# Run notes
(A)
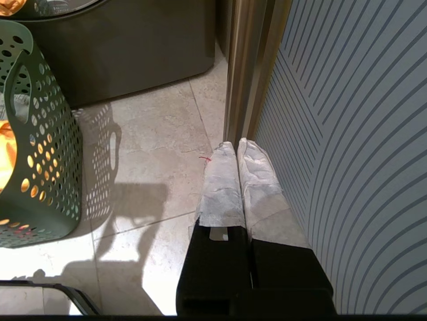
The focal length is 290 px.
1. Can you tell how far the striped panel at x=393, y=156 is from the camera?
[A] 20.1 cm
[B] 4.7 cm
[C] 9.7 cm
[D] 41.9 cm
A
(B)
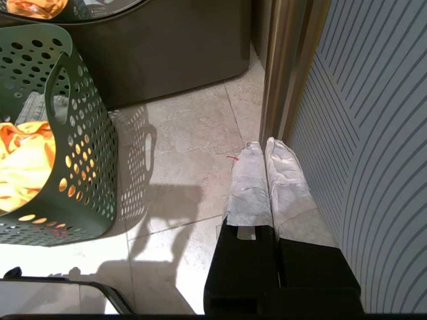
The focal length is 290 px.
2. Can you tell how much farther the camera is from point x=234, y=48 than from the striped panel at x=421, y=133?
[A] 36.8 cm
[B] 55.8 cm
B
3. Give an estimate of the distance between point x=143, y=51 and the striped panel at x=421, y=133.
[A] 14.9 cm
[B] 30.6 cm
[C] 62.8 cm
C
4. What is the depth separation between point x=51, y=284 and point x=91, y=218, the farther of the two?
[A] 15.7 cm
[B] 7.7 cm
A
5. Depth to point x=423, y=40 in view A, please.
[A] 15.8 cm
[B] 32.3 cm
A
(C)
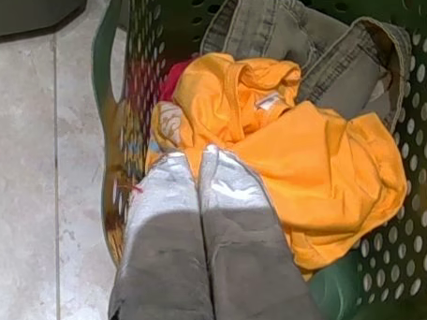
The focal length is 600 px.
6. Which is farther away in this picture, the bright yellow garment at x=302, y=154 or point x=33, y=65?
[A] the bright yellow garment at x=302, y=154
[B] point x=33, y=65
B
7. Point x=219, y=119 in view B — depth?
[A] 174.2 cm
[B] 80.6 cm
B
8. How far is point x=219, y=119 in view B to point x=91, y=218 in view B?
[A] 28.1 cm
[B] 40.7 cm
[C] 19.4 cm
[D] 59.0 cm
B
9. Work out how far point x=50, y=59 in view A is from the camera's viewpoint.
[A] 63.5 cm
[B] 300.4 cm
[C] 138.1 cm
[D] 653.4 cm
A
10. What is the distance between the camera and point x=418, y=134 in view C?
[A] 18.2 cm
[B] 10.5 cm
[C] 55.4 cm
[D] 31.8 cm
C
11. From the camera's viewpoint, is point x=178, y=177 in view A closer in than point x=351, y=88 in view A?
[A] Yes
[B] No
B
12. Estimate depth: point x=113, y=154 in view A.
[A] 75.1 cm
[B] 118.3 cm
A
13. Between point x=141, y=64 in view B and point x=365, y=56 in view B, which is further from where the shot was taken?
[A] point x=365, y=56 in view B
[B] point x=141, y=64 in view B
B
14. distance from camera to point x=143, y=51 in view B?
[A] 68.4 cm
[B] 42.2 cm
A
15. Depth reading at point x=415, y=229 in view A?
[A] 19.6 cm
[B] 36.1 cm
A
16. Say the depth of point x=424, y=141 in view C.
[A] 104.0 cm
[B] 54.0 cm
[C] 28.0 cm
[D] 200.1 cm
B
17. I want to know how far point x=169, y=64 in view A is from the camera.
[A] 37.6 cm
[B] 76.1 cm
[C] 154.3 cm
B
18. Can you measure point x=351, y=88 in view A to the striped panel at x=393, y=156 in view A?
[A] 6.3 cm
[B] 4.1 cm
A
